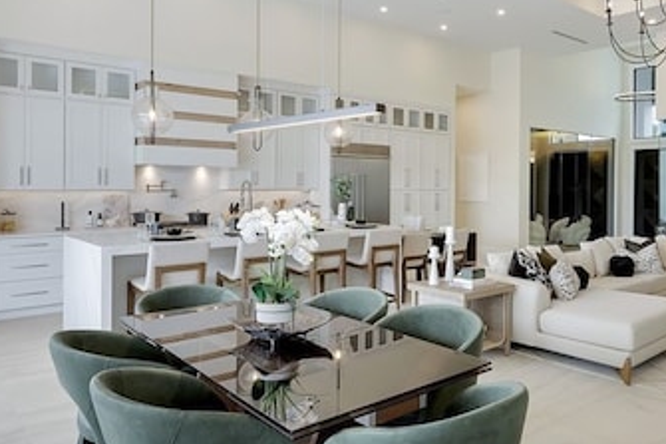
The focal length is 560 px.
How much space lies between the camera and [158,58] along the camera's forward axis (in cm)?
695

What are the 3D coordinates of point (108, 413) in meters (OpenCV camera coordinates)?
(-0.61, 0.53, 1.71)

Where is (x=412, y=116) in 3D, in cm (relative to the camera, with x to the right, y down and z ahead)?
(138, -179, 925)

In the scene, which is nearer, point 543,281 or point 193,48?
point 543,281

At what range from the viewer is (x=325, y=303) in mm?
3372

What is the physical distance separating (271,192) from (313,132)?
107 centimetres

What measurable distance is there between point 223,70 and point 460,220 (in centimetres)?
539

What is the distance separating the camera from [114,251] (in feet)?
15.2

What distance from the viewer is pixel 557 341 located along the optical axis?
14.1 feet

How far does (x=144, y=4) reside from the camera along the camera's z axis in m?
6.82

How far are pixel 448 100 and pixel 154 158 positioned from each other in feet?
16.8

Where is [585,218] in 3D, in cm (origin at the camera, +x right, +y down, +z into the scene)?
(522, -8, 1086)

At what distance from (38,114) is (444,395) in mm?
5765

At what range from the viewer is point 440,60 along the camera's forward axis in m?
9.50

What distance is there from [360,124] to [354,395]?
22.7 feet

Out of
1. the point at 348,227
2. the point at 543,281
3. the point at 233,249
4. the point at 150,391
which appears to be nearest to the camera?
the point at 150,391

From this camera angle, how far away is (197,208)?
766cm

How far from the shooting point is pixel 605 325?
13.0 feet

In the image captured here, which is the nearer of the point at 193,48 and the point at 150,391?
the point at 150,391

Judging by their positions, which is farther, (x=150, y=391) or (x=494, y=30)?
(x=494, y=30)

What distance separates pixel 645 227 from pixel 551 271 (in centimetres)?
774

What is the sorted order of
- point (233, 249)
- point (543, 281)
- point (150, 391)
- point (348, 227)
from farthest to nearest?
point (348, 227), point (233, 249), point (543, 281), point (150, 391)

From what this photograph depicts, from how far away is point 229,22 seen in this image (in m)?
7.41
